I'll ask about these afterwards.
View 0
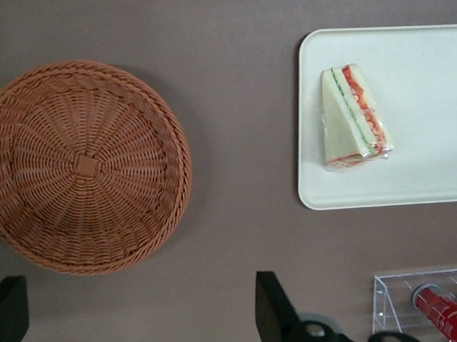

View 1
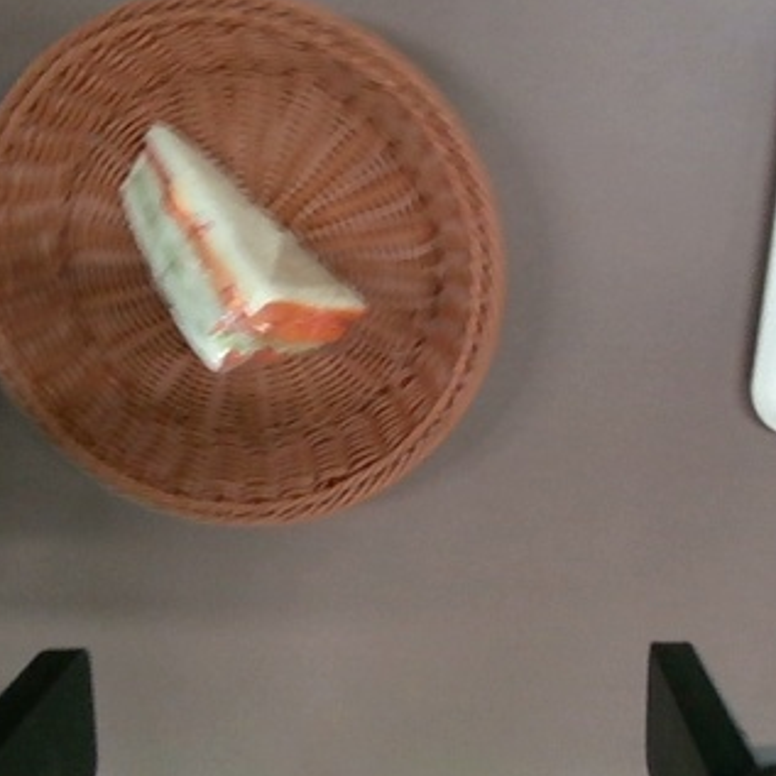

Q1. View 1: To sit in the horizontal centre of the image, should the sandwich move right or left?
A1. right

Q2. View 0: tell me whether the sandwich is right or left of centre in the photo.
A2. right

